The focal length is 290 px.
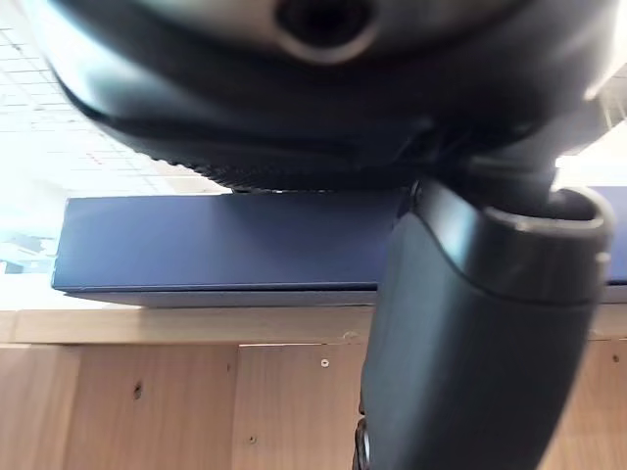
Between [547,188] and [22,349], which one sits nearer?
[547,188]

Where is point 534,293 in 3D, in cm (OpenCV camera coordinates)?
(3.2, 0.7, 4.5)

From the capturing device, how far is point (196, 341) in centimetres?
14.9

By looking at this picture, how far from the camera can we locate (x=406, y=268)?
0.193ft

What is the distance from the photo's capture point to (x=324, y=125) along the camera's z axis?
0.049m

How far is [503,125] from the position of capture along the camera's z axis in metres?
0.047

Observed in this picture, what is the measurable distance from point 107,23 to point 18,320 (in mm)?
176

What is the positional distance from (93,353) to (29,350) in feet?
0.104

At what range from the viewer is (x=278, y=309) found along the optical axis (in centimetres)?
15.3

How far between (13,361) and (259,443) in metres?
0.346

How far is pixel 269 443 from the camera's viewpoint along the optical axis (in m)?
0.390

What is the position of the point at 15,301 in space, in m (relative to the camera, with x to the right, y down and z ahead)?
(-0.161, 0.026, 0.148)

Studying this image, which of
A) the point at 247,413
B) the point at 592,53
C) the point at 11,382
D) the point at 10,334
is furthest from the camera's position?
the point at 247,413

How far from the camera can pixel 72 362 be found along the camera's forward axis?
14.4 cm

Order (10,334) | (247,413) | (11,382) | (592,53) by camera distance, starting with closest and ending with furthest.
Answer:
(592,53)
(11,382)
(10,334)
(247,413)

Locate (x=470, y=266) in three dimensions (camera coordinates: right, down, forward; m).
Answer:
(0.023, 0.003, 0.047)

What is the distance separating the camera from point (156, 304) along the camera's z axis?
0.148 m

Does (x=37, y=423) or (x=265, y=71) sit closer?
(x=265, y=71)

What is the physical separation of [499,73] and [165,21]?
4.7 centimetres

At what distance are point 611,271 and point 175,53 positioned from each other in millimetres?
183

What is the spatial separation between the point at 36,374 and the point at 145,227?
0.262ft

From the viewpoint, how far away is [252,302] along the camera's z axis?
0.471ft
